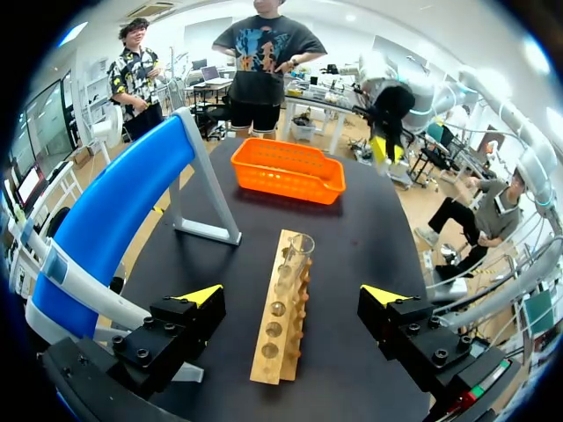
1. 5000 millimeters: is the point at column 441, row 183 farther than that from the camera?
No.
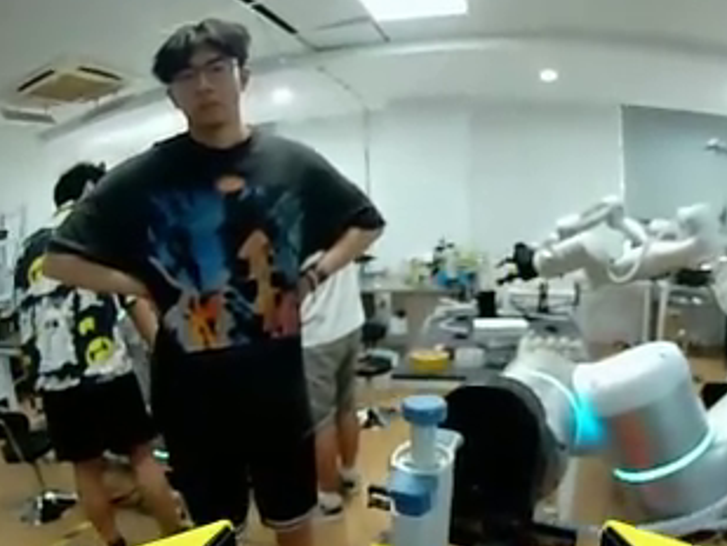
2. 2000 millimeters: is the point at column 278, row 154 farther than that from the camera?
No.
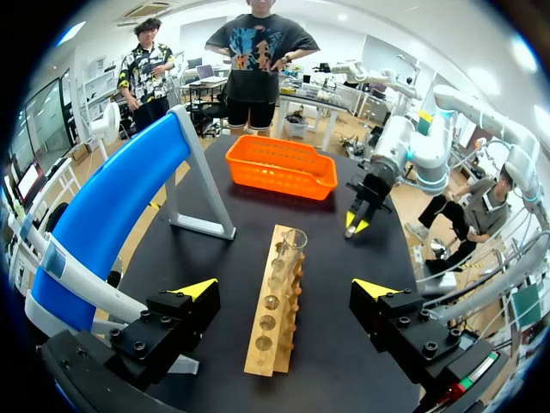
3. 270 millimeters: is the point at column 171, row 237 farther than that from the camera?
Yes.
